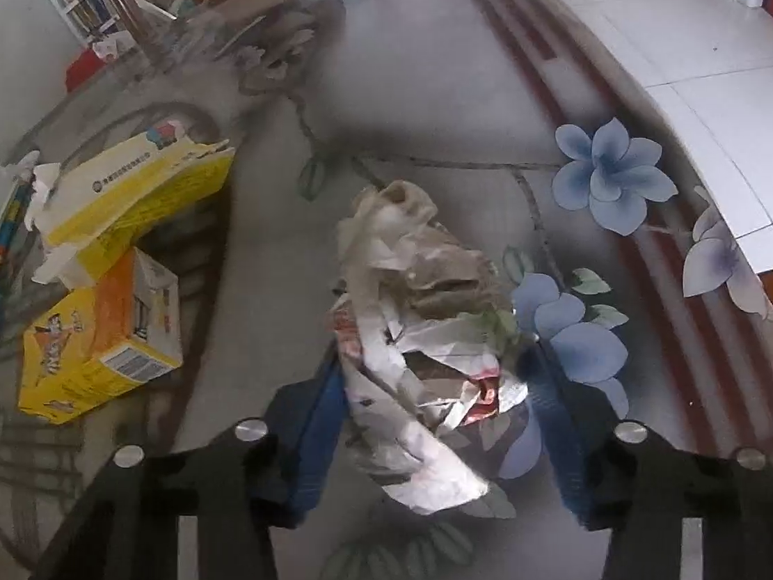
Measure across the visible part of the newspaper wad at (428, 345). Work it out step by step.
Real size ≈ 5.0 cm
Endpoints: (338, 356), (518, 335)
Size in pixels = √((518 − 338)² + (356 − 335)²) = 181 px
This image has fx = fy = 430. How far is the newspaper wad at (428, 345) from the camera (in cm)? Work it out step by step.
Distance = focal length × real size / size in pixels = 430 × 5.0 / 181 = 11.9 cm
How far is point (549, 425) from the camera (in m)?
0.091
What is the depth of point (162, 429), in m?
0.160
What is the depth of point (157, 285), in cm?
17.9
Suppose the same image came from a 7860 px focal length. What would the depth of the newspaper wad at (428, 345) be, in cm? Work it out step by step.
Distance = focal length × real size / size in pixels = 7860 × 5.0 / 181 = 217.1 cm
